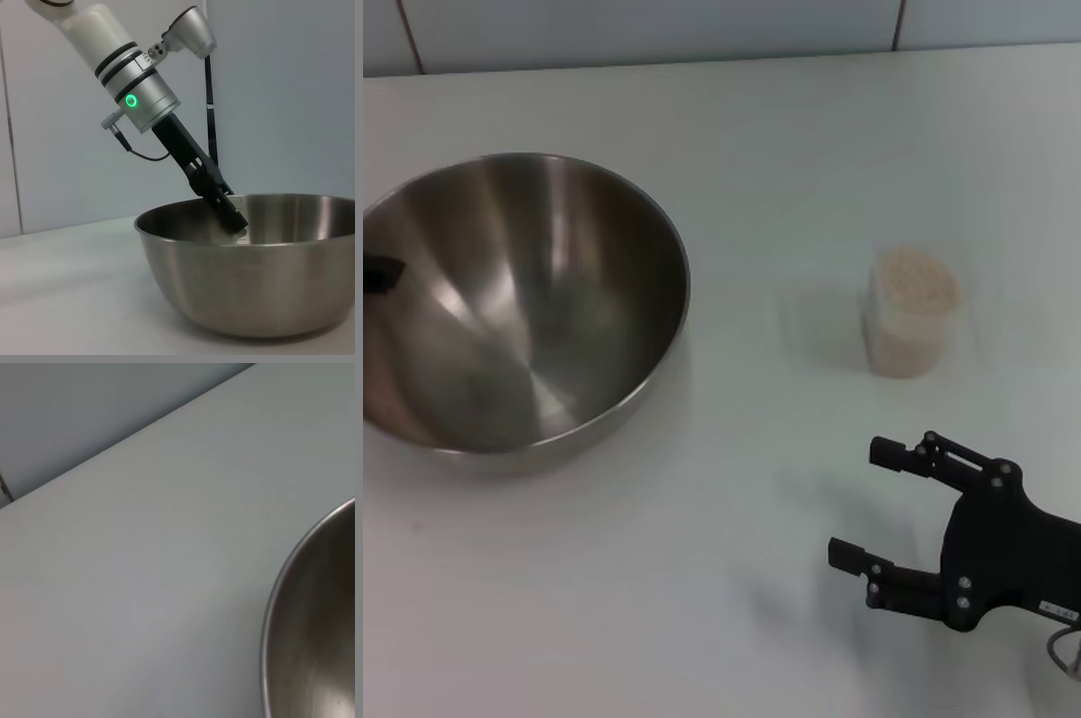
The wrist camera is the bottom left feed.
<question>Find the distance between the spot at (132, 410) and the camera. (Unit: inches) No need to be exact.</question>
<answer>15</answer>
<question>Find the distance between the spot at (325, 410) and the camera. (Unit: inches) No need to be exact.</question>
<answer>15</answer>
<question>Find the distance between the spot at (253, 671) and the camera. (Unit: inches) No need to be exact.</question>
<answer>10</answer>
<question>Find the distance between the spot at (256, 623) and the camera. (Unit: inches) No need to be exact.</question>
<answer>11</answer>
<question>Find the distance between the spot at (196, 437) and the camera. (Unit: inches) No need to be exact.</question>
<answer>15</answer>
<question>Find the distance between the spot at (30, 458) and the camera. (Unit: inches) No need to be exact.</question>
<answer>13</answer>
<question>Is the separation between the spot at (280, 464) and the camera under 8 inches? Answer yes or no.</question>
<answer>No.</answer>
